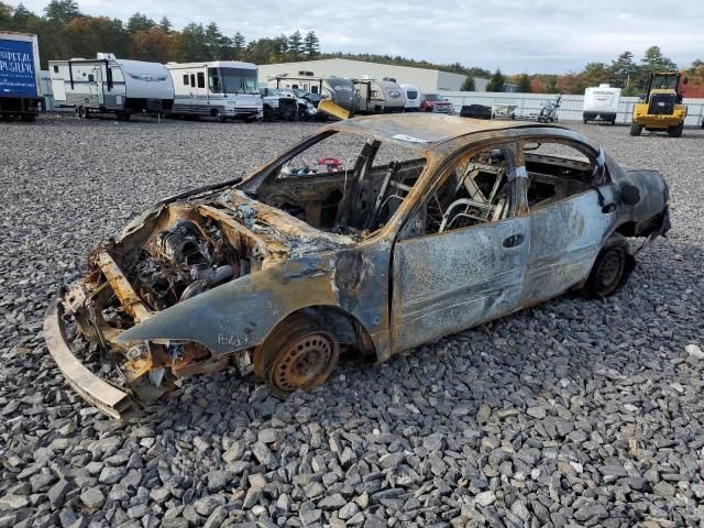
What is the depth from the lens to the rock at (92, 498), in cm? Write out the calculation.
Edge pixels: (80, 497), (105, 497)
True size parallel to the image plane ≈ 12.2 cm
Size in the image = 105 - 80 = 25 px
Focal length ≈ 540 px
Distance = focal length × true size / size in the image = 540 × 12.2 / 25 = 263.5 cm
